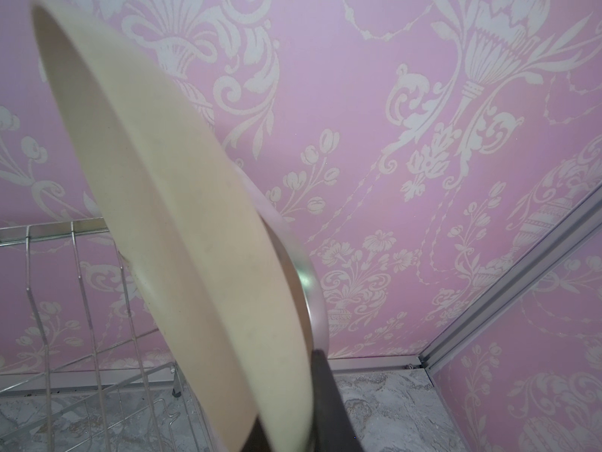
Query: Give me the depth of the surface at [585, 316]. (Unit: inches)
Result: 16.2 in.
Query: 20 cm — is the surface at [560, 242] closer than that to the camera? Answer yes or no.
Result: No.
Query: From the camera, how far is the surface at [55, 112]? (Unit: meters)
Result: 0.204 m.
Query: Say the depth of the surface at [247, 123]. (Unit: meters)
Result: 0.238 m.
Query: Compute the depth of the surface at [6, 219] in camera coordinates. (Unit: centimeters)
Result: 24.6 cm.
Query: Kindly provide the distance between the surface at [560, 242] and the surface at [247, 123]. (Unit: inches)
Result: 21.0 in.
